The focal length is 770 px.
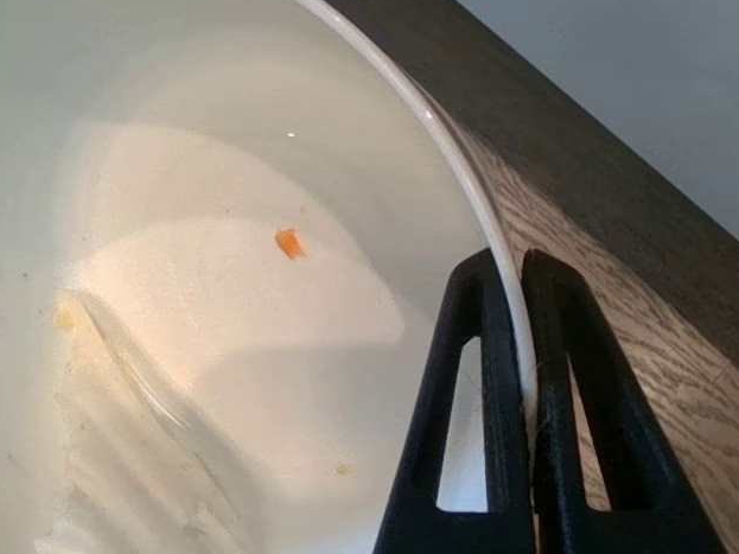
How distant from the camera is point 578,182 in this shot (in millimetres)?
699

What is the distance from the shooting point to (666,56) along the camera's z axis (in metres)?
0.45

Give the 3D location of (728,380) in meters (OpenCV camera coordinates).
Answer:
(0.316, 0.091, 0.642)

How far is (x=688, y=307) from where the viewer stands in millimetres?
660

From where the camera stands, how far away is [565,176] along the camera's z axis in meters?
0.70

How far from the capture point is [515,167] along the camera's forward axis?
27.98 inches

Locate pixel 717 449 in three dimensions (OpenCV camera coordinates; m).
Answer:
(0.301, 0.150, 0.633)

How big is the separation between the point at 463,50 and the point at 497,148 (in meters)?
0.11

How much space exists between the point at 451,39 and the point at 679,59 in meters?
0.34

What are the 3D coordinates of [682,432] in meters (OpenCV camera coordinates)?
(0.272, 0.135, 0.638)

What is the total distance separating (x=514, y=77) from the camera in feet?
2.39

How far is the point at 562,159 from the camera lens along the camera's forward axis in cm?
70.5

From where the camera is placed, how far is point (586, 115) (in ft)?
2.33

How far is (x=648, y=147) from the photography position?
0.57m
